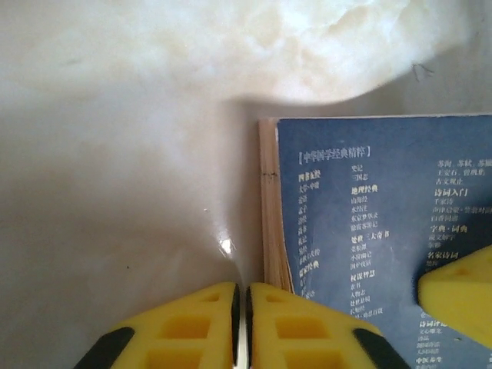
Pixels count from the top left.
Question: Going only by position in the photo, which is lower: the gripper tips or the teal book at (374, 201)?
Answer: the gripper tips

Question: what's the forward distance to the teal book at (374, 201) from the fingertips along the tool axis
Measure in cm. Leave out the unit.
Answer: 2.2

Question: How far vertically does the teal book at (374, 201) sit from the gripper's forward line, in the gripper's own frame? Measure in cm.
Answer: 2.2 up

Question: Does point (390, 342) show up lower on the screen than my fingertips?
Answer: yes

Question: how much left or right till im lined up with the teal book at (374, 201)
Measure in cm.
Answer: 4.5 right

